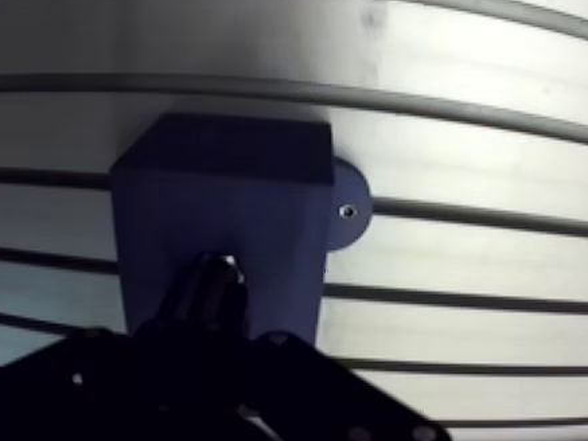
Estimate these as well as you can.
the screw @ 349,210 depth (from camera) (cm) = 24
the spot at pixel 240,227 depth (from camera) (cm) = 17
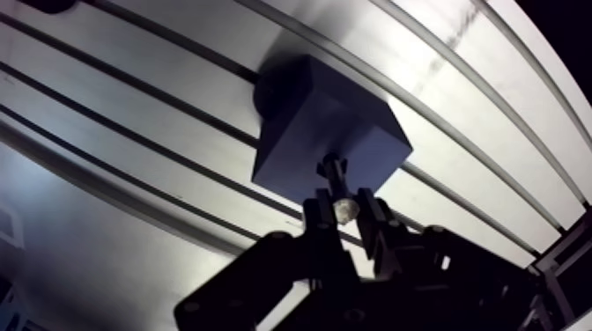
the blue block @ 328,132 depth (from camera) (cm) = 19
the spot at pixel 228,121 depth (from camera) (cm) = 27
